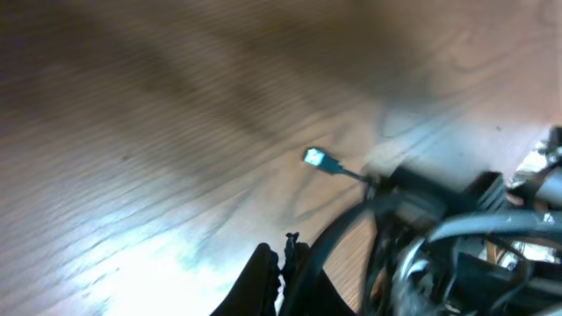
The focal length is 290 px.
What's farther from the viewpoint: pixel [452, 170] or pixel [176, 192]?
pixel [452, 170]
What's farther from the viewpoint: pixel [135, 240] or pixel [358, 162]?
pixel [358, 162]
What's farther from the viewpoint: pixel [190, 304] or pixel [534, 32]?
pixel [534, 32]
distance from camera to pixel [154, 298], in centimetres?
20 cm
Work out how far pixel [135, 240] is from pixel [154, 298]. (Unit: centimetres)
5 cm
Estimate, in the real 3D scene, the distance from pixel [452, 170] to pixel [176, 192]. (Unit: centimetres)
37 cm
